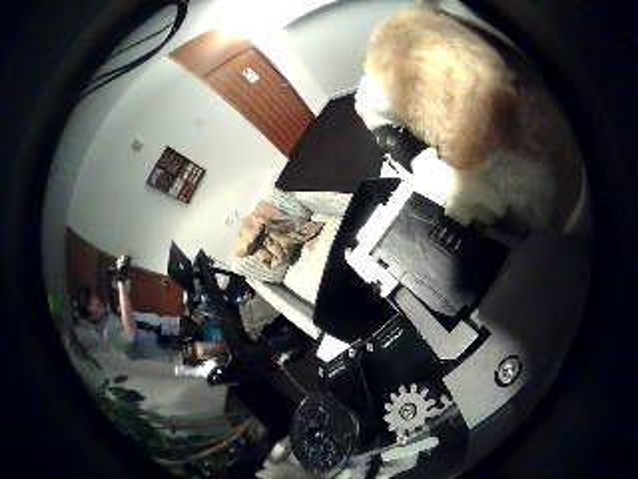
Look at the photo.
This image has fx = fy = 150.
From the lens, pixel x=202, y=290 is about 0.843m away.
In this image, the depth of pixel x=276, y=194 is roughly 1.009m.
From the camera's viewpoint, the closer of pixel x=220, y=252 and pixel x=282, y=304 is pixel x=282, y=304.
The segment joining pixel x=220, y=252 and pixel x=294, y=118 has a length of 2.773m.
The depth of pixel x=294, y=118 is 2.429m.
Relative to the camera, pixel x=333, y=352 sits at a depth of 0.418m.
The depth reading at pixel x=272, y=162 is 2.420m.
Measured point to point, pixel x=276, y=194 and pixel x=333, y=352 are 0.957m apart.
